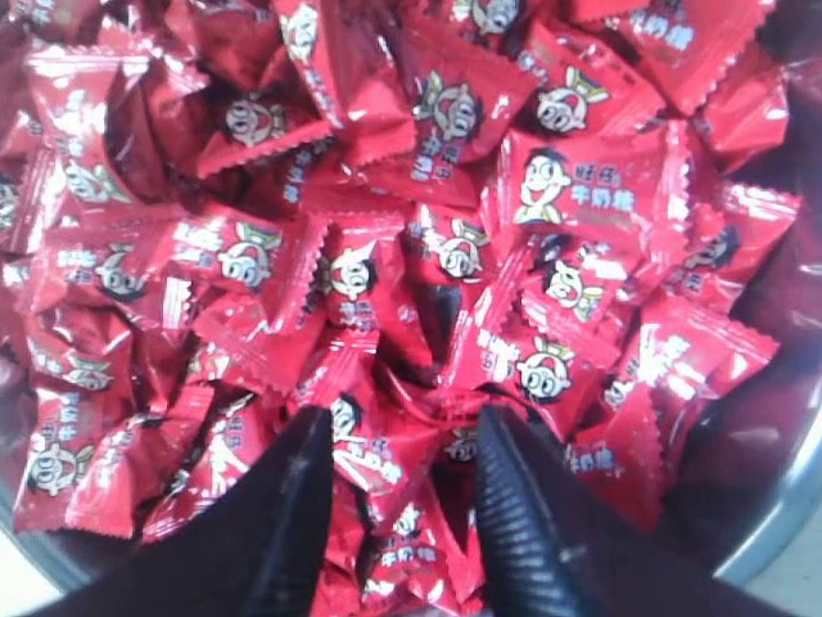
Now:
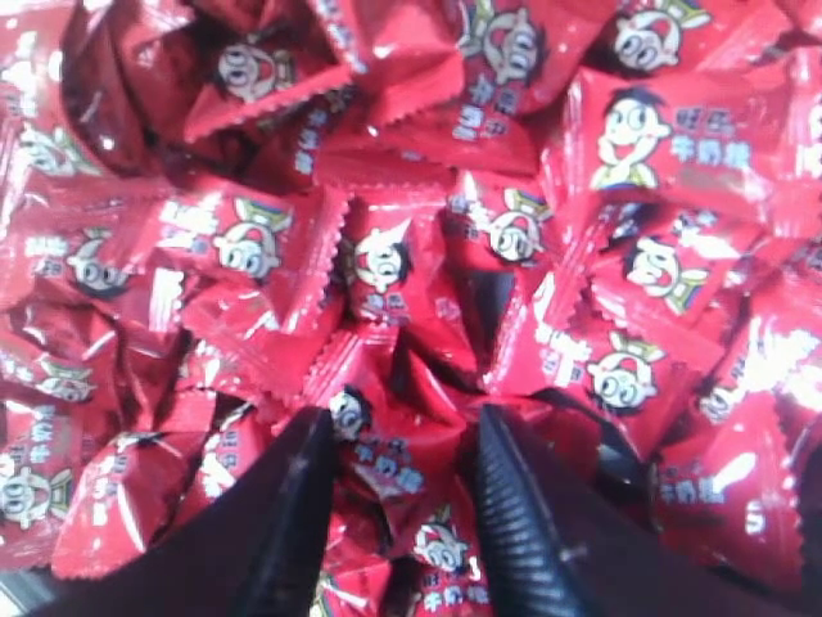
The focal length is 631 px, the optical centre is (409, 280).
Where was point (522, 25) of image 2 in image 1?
[464, 96]
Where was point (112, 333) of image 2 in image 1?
[128, 332]
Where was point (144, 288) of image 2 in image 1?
[158, 292]
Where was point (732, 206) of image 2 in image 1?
[618, 239]
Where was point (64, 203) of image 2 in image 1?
[95, 223]
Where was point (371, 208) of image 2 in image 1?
[345, 232]
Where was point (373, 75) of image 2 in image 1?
[348, 130]
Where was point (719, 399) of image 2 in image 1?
[617, 390]
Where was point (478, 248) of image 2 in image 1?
[430, 266]
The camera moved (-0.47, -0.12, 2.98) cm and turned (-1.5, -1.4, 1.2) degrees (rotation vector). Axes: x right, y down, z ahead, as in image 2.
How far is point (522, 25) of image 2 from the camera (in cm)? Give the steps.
In image 1: (464, 96)
Lens distortion: small
With the camera's turn undone = (464, 96) rotated by (1.5, 1.4, -1.2) degrees = (476, 76)
Parallax in y = 76 - 25 = 51 px
Pixels from centre = 76 - 280 = -204 px
Depth = (focal length * move down - pixels from centre * move ahead) / parallax = (631 * (-0.12) - (-204) * 2.98) / 51 = (-75.72 - (-607.92)) / 51 = 532.2 / 51 = 10.4 cm
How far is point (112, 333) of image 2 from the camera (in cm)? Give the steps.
In image 1: (128, 332)
Lens distortion: small
With the camera's turn undone = (128, 332) rotated by (1.5, 1.4, -1.2) degrees = (148, 321)
Parallax in x = 148 - 112 = 36 px
Pixels from centre = 148 - 409 = -261 px
Depth = (focal length * move right - pixels from centre * move ahead) / parallax = (631 * (-0.47) - (-261) * 2.98) / 36 = (-296.57 - (-777.78)) / 36 = 481.21 / 36 = 13.4 cm
